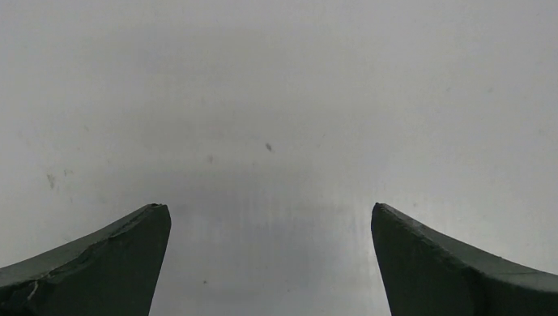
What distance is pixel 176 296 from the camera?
0.20 metres

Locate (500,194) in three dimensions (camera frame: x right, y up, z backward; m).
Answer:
(0.126, -0.021, -0.200)

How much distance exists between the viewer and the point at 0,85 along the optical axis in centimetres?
24.2

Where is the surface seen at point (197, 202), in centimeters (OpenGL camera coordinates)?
(-5.0, -2.7, -21.1)

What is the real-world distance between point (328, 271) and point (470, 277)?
5.02 inches

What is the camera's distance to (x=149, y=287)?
12.6 centimetres

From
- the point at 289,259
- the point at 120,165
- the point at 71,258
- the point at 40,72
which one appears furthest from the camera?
the point at 40,72

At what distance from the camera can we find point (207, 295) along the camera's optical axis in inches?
7.78

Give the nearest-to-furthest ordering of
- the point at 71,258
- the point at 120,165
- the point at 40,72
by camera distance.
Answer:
1. the point at 71,258
2. the point at 120,165
3. the point at 40,72

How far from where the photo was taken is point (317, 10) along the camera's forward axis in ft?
0.78

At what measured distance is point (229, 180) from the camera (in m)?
0.21

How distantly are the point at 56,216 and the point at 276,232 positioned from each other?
139 millimetres

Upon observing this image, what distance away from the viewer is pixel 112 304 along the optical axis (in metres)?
0.10

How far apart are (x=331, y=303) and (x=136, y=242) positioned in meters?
0.12

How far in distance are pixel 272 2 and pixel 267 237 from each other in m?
0.16

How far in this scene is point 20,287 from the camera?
62mm

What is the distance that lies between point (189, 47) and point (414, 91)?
0.490 feet

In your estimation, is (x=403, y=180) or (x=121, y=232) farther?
(x=403, y=180)

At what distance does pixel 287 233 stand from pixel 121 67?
0.518ft

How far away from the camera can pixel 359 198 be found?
20.5 centimetres

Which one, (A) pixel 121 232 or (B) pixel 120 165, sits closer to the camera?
(A) pixel 121 232

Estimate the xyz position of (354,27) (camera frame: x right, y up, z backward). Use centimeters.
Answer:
(4.9, 8.5, -23.3)

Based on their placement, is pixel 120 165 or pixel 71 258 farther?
pixel 120 165
